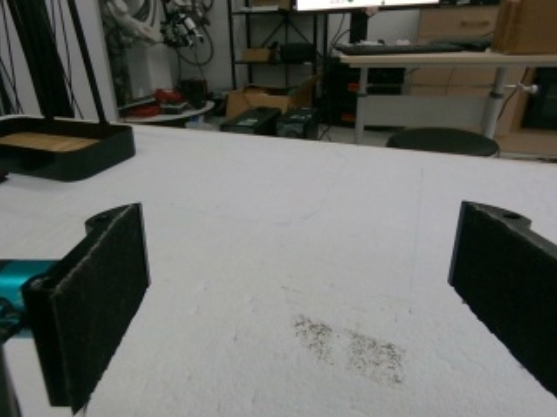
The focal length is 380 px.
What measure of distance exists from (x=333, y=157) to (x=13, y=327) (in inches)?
14.19

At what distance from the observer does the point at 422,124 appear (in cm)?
181.8

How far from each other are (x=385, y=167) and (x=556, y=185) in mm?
139

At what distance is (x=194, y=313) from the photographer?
0.628ft

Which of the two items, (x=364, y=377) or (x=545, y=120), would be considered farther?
(x=545, y=120)

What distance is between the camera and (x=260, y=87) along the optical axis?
2947 millimetres

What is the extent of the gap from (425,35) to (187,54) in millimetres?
1893

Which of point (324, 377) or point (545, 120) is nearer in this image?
point (324, 377)

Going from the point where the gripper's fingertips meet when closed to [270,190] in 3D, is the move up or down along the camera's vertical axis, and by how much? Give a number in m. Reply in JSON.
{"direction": "up", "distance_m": 0.022}

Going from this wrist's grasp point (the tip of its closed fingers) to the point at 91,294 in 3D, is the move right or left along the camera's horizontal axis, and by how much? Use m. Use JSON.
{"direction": "left", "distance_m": 0.038}

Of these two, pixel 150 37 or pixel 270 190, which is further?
pixel 150 37

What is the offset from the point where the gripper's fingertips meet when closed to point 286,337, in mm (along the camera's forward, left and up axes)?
(64, -1, -54)

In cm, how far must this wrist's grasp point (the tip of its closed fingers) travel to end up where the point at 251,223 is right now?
16.4

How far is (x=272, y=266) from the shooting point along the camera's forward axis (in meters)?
0.227

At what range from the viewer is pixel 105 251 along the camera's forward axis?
0.244 feet

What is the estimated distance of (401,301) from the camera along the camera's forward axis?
19.9 cm

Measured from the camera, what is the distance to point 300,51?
2807 mm

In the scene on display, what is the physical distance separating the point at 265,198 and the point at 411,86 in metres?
2.457

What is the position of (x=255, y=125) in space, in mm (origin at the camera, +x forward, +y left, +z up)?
(1652, 105, 361)

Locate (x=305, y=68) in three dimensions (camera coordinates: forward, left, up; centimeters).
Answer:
(301.4, -20.9, 111.3)

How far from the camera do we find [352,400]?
14.8cm

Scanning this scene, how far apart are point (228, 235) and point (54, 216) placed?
0.144 meters

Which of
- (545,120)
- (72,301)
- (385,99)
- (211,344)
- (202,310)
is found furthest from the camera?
(545,120)

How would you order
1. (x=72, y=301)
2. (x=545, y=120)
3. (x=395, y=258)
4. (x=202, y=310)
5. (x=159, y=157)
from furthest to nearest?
(x=545, y=120) → (x=159, y=157) → (x=395, y=258) → (x=202, y=310) → (x=72, y=301)

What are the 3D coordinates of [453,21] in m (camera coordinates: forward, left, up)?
(2.139, -0.967, 1.039)

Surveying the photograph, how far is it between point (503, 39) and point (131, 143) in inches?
54.84

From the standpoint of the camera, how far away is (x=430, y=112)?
178.6 cm
